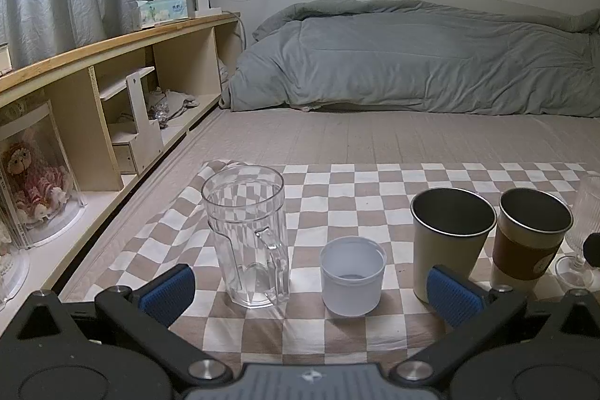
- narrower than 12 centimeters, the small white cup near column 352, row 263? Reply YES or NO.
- YES.
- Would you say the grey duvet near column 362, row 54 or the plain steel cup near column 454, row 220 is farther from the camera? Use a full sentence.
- Between the grey duvet near column 362, row 54 and the plain steel cup near column 454, row 220, the object deeper in the scene is the grey duvet.
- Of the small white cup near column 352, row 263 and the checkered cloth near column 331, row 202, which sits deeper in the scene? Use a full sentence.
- Between the small white cup near column 352, row 263 and the checkered cloth near column 331, row 202, the greater distance from the camera belongs to the checkered cloth.
